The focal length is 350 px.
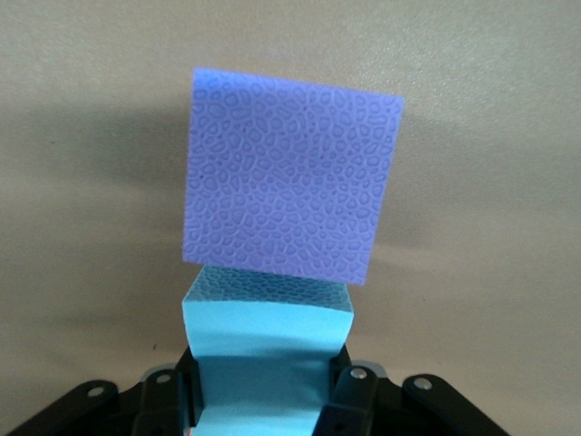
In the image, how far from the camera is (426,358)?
0.197 m

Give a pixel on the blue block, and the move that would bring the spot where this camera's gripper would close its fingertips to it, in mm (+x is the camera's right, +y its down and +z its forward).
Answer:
[264, 350], offset (1, -14, -40)

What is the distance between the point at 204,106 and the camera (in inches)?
3.82

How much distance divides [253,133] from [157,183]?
88 mm

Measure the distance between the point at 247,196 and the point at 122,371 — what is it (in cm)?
16.2

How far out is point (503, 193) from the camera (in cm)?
16.7

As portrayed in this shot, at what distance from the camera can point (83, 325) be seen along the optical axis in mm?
193

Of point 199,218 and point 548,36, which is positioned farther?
point 548,36

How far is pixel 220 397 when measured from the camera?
5.00 inches

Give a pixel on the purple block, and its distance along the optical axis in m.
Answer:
[289,211], 0.104 m

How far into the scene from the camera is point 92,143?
163mm

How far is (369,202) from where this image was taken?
10.1 centimetres

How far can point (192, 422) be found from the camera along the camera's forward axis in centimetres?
12.2

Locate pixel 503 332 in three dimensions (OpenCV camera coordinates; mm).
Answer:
(115, 62, 191)

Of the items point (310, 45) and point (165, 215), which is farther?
point (165, 215)

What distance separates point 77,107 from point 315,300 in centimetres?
13.7

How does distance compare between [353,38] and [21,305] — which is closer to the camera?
[353,38]

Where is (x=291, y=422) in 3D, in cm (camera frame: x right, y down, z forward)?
(0.0, 7.8, 13.4)

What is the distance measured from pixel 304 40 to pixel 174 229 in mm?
106
